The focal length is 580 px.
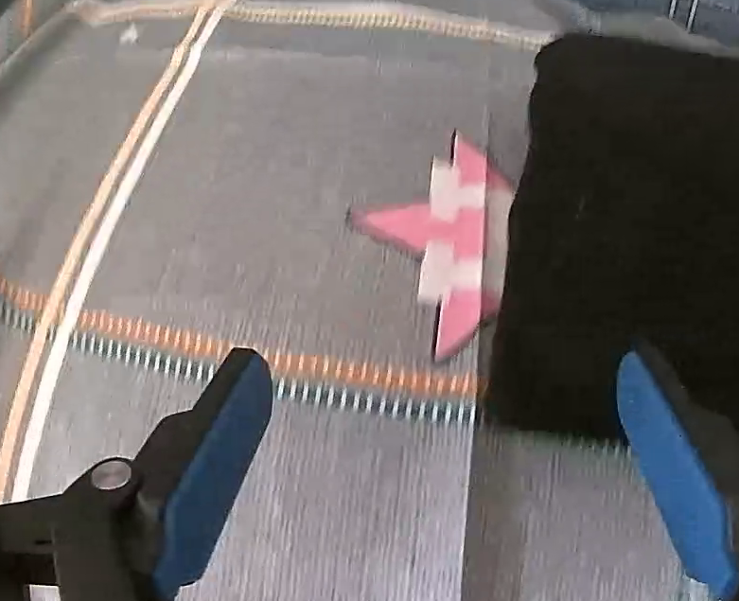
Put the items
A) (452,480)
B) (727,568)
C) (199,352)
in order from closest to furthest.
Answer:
(727,568) → (452,480) → (199,352)

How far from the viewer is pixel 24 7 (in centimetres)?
28.3

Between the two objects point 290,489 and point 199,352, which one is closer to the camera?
point 290,489

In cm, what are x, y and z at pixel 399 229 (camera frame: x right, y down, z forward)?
(1.1, -2.6, 21.6)

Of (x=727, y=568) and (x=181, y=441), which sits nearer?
(x=727, y=568)

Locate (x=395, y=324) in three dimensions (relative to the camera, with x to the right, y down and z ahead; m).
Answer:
(0.009, 0.008, 0.197)

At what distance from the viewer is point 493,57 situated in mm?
266

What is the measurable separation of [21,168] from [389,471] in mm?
217

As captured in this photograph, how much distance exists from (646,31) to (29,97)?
36.3 cm

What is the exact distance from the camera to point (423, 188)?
0.225 meters

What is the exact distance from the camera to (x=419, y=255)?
0.687 ft

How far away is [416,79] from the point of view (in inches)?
10.19

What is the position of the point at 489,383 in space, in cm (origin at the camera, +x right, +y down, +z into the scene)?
(3.8, 2.7, 18.4)

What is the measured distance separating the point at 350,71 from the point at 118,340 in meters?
0.162

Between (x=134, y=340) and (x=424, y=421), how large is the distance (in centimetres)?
10.4

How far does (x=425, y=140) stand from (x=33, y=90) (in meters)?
0.220

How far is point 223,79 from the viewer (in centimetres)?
26.4

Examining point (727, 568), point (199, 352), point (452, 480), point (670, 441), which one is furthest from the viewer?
point (199, 352)

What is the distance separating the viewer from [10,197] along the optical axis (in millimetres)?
233

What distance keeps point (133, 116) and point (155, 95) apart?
17 millimetres

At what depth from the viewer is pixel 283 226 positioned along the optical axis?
21.9 cm

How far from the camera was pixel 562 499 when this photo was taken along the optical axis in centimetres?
16.5

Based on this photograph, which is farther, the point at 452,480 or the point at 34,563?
the point at 452,480
